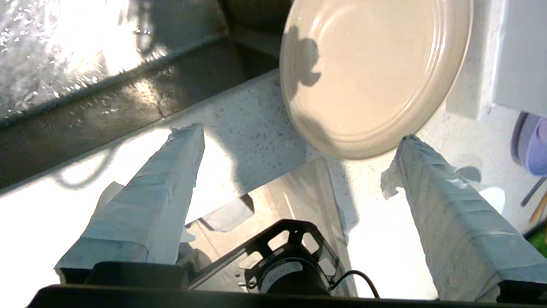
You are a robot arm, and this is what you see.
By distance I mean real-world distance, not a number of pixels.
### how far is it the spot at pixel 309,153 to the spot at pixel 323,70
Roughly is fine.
Somewhere around 8 cm.

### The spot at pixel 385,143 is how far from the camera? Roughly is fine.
It's about 28 cm away.

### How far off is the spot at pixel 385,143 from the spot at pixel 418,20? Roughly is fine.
They're about 12 cm apart.

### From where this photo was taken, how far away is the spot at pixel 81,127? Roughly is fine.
It's 30 cm away.

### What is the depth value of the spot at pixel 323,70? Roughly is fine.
Approximately 25 cm.

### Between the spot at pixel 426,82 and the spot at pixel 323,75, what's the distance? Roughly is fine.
It's about 12 cm.

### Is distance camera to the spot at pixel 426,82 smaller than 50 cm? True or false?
true

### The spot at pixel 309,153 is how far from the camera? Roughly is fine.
The camera is 28 cm from the spot at pixel 309,153.

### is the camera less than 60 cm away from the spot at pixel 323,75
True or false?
true

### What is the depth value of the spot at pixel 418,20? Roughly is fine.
I'd estimate 26 cm.

